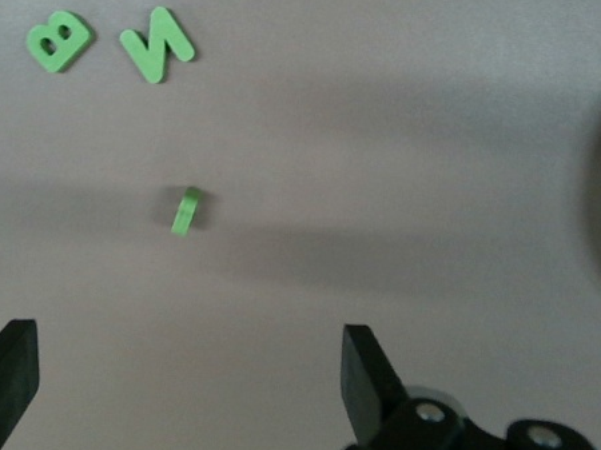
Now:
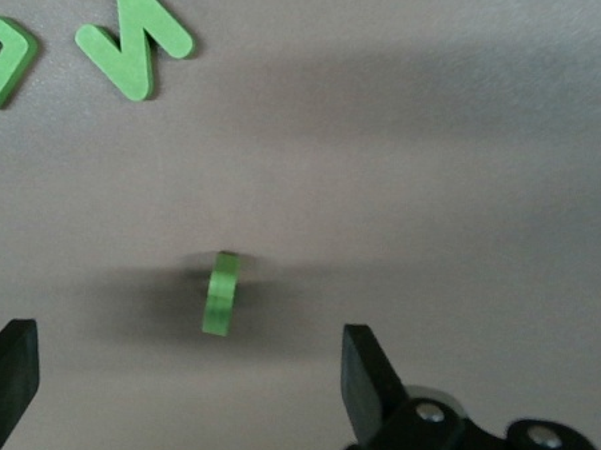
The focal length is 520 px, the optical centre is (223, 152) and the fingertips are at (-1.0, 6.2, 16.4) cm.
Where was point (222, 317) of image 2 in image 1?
[184, 224]
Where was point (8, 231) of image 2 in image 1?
[51, 152]
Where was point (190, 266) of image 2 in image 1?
[168, 193]
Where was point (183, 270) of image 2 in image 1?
[163, 194]
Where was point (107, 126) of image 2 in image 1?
[129, 95]
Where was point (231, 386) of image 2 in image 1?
[182, 273]
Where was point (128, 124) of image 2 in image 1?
[144, 96]
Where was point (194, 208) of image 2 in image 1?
[177, 157]
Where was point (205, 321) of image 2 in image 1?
[173, 226]
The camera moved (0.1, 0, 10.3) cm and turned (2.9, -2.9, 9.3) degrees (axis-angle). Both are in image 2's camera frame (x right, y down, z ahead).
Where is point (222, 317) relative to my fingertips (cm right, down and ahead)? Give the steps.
Match in image 1: (184, 224)
Lens distortion: small
With the camera's turn undone = (184, 224) rotated by (-2.9, 2.9, -9.3) degrees = (224, 254)
Parallax in y = 254 − 317 = -63 px
Pixels from centre = 254 − 152 = 102 px
Depth = (focal length × move down − pixels from centre × move ahead) / parallax = (520 × 0 − 102 × 10.3) / (-63) = (0 − 1050.6) / (-63) = -1050.6 / (-63) = 16.7 cm
Right of the camera = (x − centre x) × depth / focal length = (222 − 223) × 16.7 / 520 = 0.0 cm
Down from the camera = (y − centre y) × depth / focal length = (317 − 152) × 16.7 / 520 = 5.3 cm
From the fingertips = (right, down, depth) − fingertips = (0.0, 5.3, 16.7) − (-1.0, 6.2, 16.4) = (1.0, -0.9, 0.3) cm
Between the fingers? yes
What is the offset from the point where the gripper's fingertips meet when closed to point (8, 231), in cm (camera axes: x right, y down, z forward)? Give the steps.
Match in image 1: (51, 152)
Lens distortion: small
With the camera's turn undone = (51, 152) rotated by (-2.9, 2.9, -9.3) degrees = (84, 203)
Parallax in x = 84 − 8 = 76 px
Pixels from centre = 84 − 223 = -139 px
Depth = (focal length × move right − pixels from centre × move ahead) / parallax = (520 × 0.1 − (-139) × 10.3) / 76 = (52 − (-1431.7)) / 76 = 1483.7 / 76 = 19.5 cm
Right of the camera = (x − centre x) × depth / focal length = (8 − 223) × 19.5 / 520 = -8.1 cm
Down from the camera = (y − centre y) × depth / focal length = (231 − 152) × 19.5 / 520 = 3.0 cm
From the fingertips = (right, down, depth) − fingertips = (-8.1, 3.0, 19.5) − (-1.0, 6.2, 16.4) = (-7.1, -3.2, 3.1) cm
Between the fingers? no
